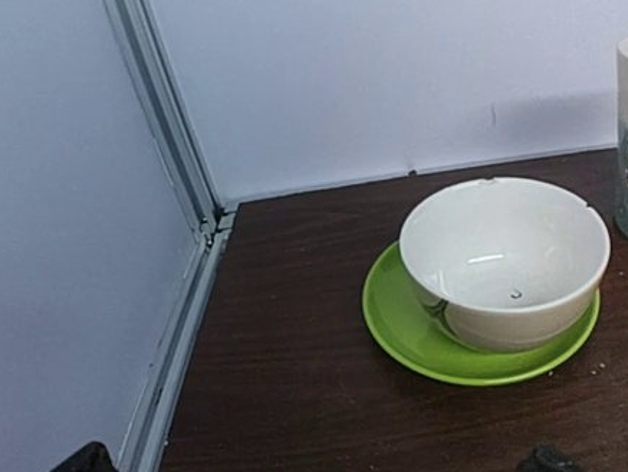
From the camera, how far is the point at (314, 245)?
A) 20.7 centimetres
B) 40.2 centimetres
B)
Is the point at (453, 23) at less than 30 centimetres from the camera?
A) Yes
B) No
B)
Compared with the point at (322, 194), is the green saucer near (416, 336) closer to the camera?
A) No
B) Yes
B)
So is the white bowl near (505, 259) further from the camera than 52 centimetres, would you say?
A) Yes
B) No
B)
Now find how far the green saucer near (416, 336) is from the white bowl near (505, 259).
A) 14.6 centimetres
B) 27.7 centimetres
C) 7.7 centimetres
C)
